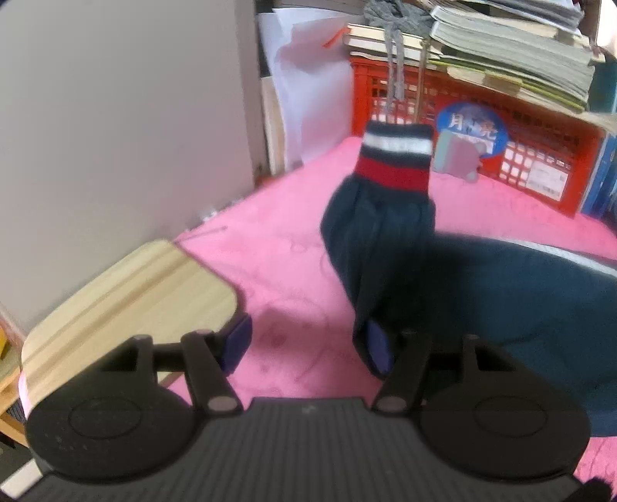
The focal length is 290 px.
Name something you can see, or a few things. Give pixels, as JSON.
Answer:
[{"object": "navy sleeve", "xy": [385, 239]}]

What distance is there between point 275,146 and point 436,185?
0.200 metres

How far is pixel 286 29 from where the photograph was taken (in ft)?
0.815

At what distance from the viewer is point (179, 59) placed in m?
0.188

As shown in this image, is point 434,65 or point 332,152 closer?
point 434,65

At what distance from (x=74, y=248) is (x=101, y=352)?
89mm

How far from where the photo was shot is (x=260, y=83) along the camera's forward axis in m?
0.284

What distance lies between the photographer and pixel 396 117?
380 mm

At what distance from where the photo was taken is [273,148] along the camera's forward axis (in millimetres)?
332

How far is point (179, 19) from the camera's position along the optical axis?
16.5cm

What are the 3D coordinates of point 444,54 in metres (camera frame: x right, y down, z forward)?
(0.165, -0.234, 0.259)

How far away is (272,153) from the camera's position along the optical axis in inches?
13.21

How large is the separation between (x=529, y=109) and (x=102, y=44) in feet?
1.473

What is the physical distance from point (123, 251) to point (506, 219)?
0.390 metres

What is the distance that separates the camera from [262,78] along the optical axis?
0.923 ft

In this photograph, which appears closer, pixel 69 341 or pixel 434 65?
pixel 69 341

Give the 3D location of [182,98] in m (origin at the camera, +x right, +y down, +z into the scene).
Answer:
(-0.108, -0.131, 0.210)

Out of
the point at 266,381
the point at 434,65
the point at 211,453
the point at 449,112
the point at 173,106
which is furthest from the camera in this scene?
the point at 449,112
